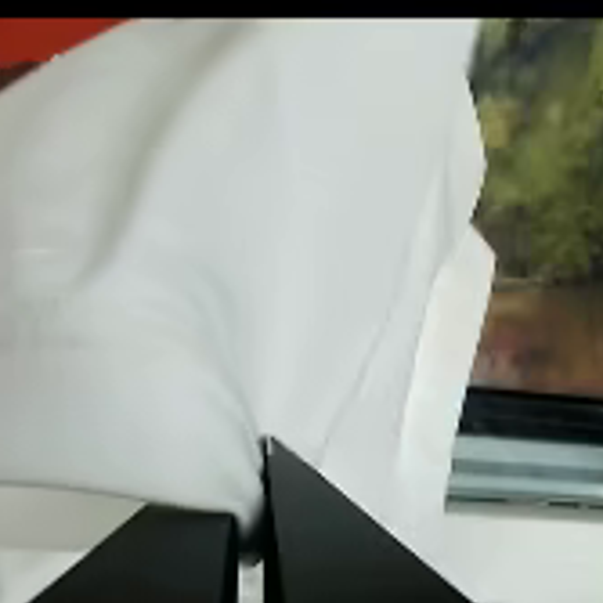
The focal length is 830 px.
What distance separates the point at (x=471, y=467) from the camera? It's about 45.6 cm away.
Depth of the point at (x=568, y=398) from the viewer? 45.8 cm, roughly.
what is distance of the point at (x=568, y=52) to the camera That's 39.6 cm.
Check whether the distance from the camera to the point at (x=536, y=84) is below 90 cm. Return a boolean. True
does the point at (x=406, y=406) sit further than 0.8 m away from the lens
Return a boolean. False
